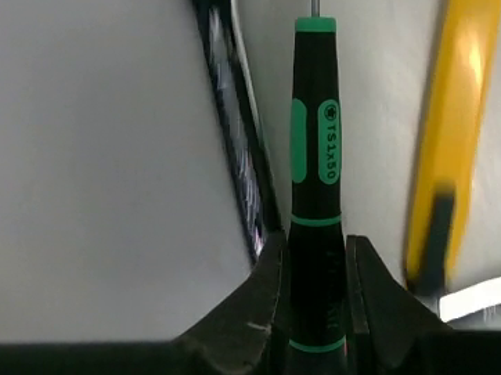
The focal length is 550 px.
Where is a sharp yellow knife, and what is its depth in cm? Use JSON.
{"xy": [460, 82], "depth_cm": 14.3}
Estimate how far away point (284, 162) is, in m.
0.154
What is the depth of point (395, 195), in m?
0.159
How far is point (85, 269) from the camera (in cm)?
16.0
